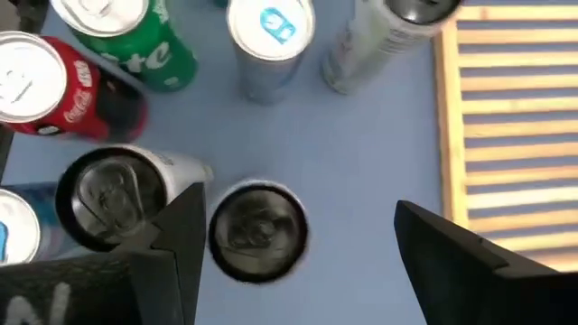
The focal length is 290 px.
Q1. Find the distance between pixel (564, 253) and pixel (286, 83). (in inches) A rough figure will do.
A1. 15

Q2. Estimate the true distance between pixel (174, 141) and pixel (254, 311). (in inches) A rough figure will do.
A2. 8

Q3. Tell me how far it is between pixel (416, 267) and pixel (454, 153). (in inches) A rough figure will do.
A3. 10

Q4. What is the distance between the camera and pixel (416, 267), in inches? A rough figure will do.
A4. 4

